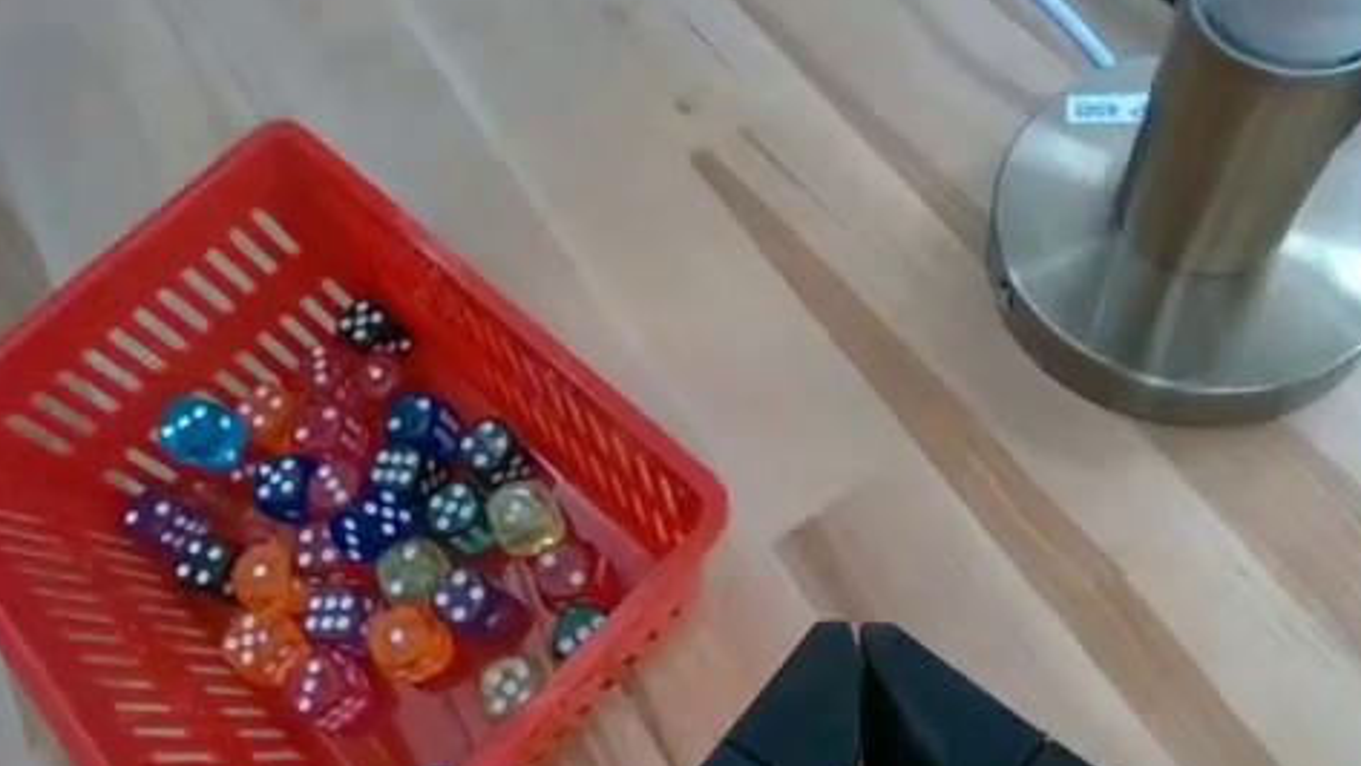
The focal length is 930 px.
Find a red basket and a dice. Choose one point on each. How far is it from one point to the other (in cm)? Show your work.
Red basket: at (15, 462), depth ~ 21.1 cm
Dice: at (525, 519), depth ~ 21.7 cm
Offset in the image plane ~ 11.7 cm
Depth offset = 21.7 - 21.1 = 0.6 cm
Straight-line distance = sqrt(offset in the image plane**2 + depth offset**2) = sqrt(11.7**2 + 0.6**2) = 11.7 cm
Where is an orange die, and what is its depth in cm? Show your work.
Location: (410, 640)
Edge pixels: (369, 645), (453, 645)
Size in the image = 453 - 369 = 84 px
Physical size ~ 1.8 cm
Depth = focal length * physical size / size in the image = 930 * 1.8 / 84 = 19.9 cm
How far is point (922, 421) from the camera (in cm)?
23.0
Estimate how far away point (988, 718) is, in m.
0.079
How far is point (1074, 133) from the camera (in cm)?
23.4
